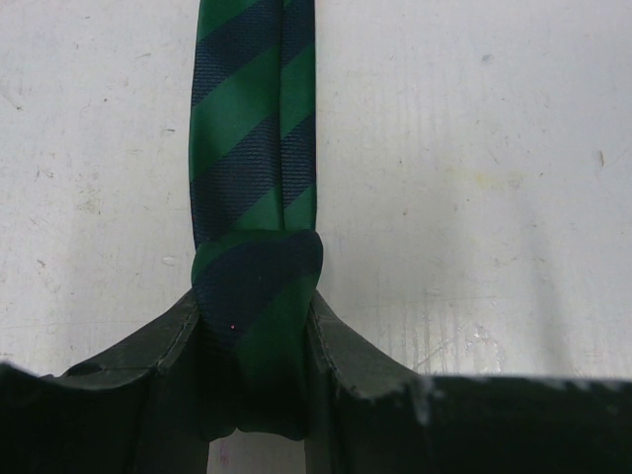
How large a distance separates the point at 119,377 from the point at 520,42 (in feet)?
0.627

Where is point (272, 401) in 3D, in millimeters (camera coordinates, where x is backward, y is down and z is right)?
(-115, 45, -12)

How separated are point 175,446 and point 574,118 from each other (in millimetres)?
179

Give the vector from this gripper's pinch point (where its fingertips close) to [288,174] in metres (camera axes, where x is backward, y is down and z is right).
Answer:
(-0.011, -0.042, 0.010)

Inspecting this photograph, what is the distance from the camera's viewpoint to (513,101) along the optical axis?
17.4cm

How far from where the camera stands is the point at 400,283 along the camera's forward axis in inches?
6.11

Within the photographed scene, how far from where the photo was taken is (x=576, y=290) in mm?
156

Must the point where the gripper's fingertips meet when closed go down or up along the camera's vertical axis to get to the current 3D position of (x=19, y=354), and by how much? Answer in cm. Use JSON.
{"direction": "down", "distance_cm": 2.4}

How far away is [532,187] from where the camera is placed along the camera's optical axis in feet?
0.543

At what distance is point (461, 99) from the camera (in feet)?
0.571

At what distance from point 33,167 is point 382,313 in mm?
150

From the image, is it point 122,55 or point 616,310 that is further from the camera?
point 122,55

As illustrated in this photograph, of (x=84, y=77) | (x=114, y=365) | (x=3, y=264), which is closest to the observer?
(x=114, y=365)

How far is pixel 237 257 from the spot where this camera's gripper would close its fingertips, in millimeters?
29

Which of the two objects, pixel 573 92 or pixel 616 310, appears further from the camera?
pixel 573 92

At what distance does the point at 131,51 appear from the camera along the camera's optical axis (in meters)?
0.178

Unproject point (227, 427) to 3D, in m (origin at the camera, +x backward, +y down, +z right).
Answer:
(-0.120, 0.055, -0.026)

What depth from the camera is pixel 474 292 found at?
15.5 centimetres

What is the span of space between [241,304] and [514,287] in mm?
98

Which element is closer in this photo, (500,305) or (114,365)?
(114,365)

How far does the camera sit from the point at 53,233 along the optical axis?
15.7cm

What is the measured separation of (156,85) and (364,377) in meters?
0.154

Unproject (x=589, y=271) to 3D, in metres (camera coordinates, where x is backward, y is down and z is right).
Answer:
(-0.158, 0.012, 0.095)

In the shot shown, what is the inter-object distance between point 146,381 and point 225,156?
4.31 inches

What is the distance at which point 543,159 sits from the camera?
0.168 meters

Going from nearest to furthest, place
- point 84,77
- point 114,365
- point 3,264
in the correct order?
1. point 114,365
2. point 3,264
3. point 84,77

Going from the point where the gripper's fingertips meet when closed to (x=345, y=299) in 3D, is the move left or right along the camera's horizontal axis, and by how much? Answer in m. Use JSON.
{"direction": "right", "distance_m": 0.030}
